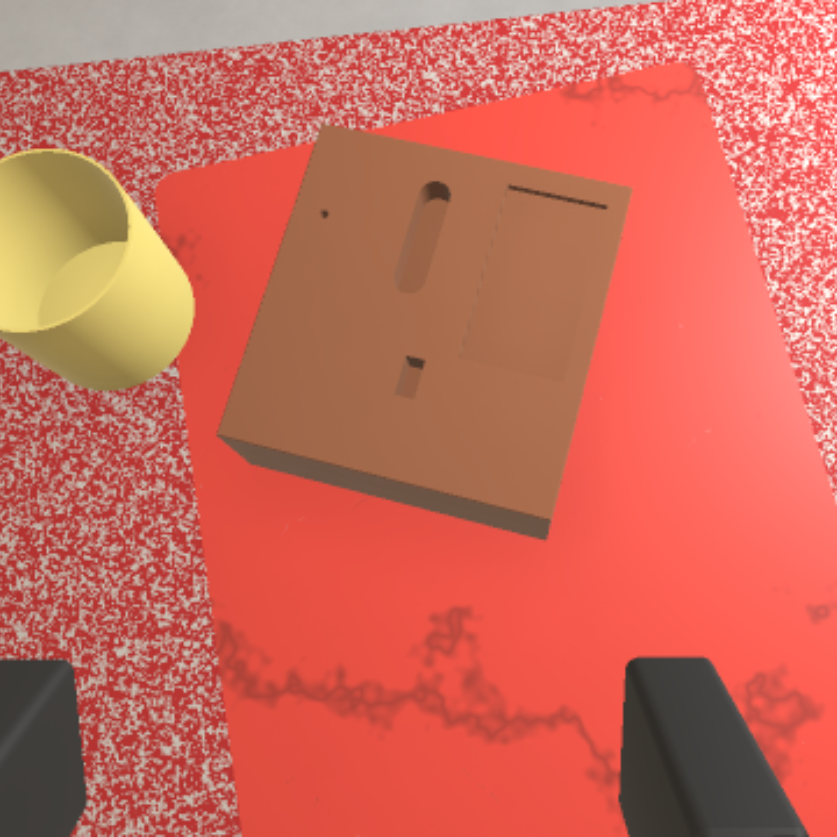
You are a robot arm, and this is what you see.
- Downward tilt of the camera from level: 74 deg
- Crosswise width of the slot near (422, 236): 15 millimetres
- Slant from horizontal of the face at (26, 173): 90 deg
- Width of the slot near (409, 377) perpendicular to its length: 9 millimetres
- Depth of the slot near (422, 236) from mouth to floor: 17 millimetres
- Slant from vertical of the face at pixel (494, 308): 90 deg
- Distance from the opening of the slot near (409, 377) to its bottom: 15 millimetres
